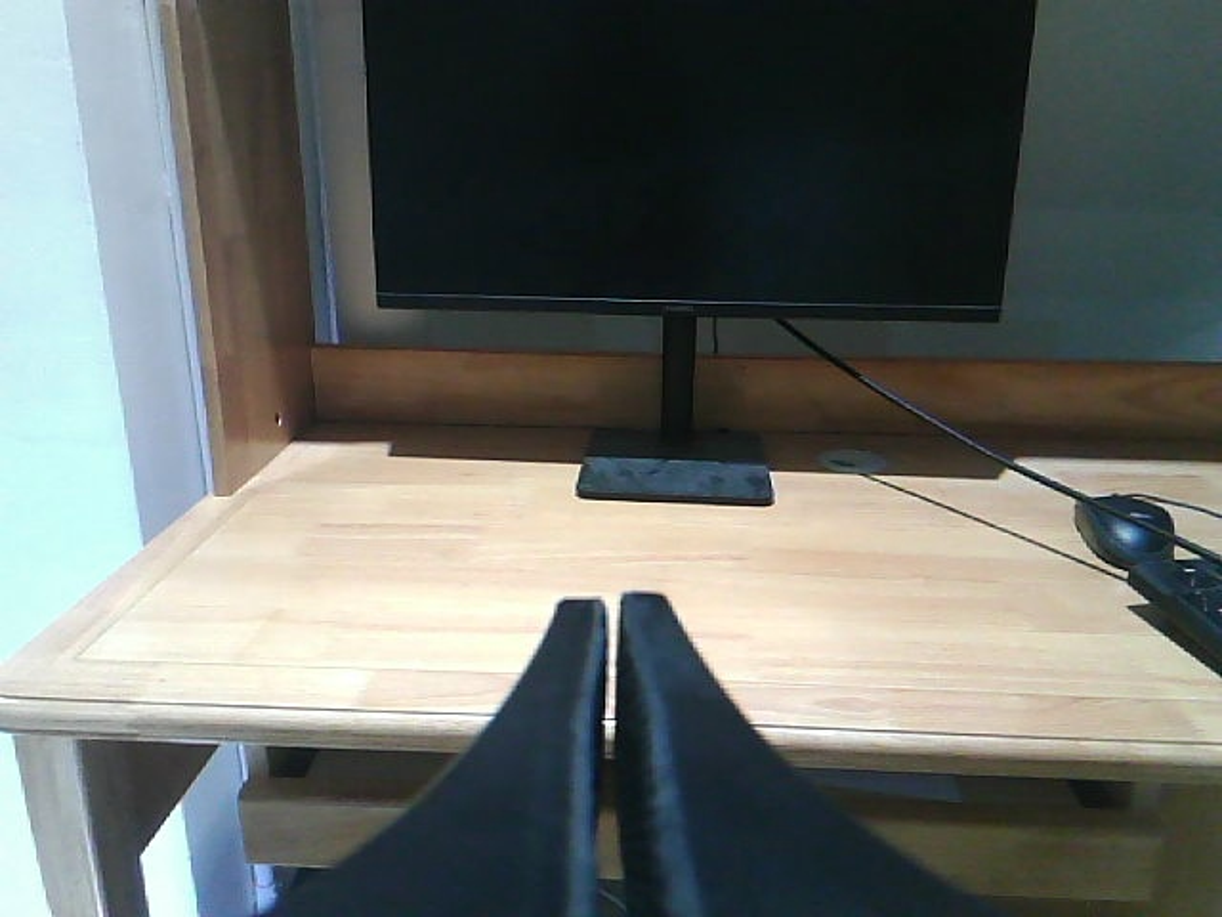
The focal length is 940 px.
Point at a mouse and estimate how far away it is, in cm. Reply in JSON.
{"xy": [1123, 528], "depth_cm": 72.7}
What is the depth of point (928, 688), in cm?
54.1
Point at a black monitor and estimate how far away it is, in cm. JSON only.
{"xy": [697, 155], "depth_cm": 80.7}
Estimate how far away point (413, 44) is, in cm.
79.0
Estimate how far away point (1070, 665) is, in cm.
56.7
